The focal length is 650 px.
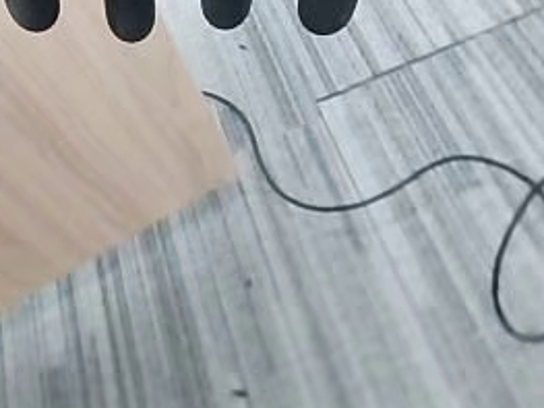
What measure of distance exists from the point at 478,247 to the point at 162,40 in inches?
14.56

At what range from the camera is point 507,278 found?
678 mm

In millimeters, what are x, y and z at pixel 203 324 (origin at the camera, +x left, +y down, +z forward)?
(73, 128, 701)

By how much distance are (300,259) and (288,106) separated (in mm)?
196

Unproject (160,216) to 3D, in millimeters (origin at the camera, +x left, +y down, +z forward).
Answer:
(125, 14, 734)

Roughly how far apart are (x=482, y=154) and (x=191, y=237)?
313 millimetres

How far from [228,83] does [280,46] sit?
0.265 ft

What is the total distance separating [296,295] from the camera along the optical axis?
0.70 metres

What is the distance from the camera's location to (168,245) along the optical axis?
749 millimetres

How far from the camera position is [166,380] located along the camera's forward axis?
2.241 ft

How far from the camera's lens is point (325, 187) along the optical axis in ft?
2.46

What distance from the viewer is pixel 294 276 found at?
2.332 feet

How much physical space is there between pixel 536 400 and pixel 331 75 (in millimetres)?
396

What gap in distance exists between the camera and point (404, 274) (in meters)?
0.69

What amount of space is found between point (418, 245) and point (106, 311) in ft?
1.10

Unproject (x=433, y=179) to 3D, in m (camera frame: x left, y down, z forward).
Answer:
(-0.160, -0.027, 0.734)

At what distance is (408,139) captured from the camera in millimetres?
759

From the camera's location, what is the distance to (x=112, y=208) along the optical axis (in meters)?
0.68
